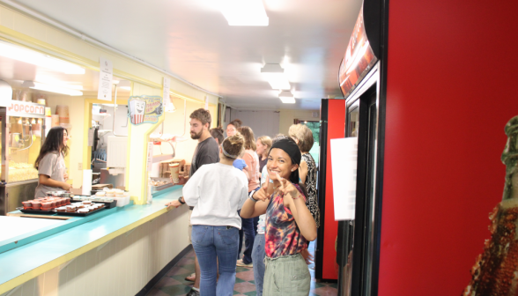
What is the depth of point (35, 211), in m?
3.014
